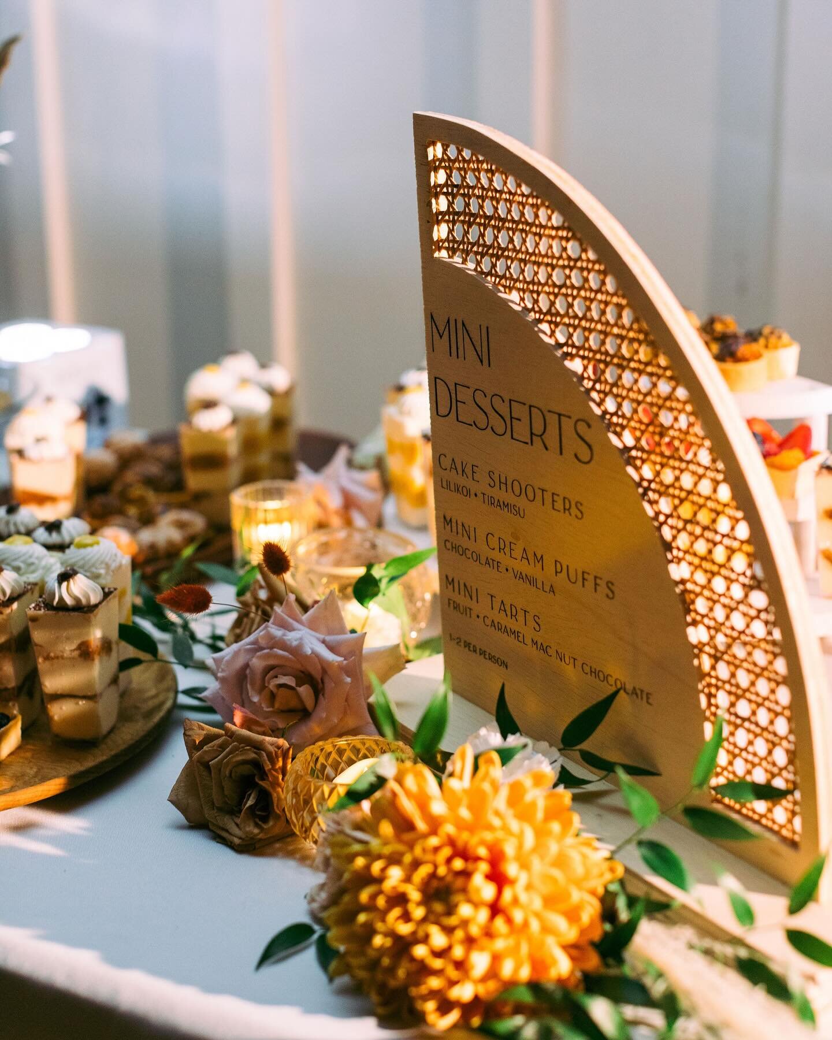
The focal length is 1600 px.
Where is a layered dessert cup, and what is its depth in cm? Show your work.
Position in the image: (77, 655)
Opposite edges: (71, 568), (83, 738)
Apparent span = sqrt((83 - 71)**2 + (738 - 568)**2) = 170 px
Actual span ~ 7.9 cm
Depth = focal length * actual span / apparent span = 1600 * 7.9 / 170 = 74.4 cm
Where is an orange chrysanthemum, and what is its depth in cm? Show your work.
Position in the image: (464, 890)
Opposite edges: (329, 928), (605, 851)
Apparent span = sqrt((605 - 329)**2 + (928 - 851)**2) = 287 px
Actual span ~ 10.3 cm
Depth = focal length * actual span / apparent span = 1600 * 10.3 / 287 = 57.4 cm
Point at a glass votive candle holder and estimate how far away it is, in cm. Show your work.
Position in the image: (348, 566)
Opposite edges: (294, 547), (431, 598)
Apparent span = sqrt((431 - 294)**2 + (598 - 547)**2) = 146 px
Actual span ~ 7.6 cm
Depth = focal length * actual span / apparent span = 1600 * 7.6 / 146 = 83.3 cm
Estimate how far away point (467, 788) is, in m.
0.58
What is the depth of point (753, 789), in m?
0.61
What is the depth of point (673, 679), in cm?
63.8
